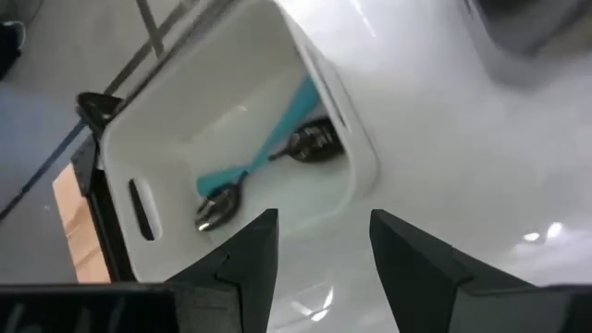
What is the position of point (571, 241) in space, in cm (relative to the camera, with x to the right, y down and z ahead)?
(15.6, 4.2, 17.0)

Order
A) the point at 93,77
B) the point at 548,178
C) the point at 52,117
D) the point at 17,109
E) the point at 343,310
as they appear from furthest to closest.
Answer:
the point at 17,109 > the point at 52,117 > the point at 93,77 > the point at 343,310 > the point at 548,178

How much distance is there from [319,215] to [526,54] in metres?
0.174

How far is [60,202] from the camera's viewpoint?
466 millimetres

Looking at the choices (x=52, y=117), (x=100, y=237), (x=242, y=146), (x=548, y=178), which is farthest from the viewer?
(x=52, y=117)

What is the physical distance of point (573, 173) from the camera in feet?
0.556

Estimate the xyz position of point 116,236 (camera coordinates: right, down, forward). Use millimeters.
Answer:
(-222, 82, 361)

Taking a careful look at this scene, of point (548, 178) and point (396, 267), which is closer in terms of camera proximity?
point (396, 267)

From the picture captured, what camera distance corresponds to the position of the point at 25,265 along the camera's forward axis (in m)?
2.453

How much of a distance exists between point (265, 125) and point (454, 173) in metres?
0.156

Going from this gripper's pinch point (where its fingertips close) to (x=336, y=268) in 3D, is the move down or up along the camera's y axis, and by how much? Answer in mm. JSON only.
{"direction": "down", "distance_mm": 61}

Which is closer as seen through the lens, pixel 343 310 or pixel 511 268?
pixel 511 268

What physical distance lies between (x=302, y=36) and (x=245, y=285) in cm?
15.8

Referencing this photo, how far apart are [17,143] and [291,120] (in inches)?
132.10

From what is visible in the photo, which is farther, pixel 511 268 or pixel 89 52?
pixel 89 52

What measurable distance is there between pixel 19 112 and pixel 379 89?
3.378m

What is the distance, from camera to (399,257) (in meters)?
0.082

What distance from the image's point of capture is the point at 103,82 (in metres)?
1.924

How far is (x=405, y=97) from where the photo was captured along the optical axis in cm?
21.4

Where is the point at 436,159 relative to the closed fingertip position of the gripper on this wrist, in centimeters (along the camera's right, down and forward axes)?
(8.4, -2.6, 9.5)

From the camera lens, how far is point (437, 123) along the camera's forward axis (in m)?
0.204

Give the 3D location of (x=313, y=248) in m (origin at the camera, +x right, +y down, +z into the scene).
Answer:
(0.012, 0.066, 0.250)

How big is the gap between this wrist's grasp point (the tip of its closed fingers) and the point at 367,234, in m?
0.129

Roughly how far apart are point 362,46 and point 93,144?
348mm

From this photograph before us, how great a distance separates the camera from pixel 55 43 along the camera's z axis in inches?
87.91

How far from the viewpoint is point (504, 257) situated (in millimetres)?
185

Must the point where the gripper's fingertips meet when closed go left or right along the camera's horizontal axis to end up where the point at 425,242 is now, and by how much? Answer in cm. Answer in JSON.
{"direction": "right", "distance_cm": 2.3}
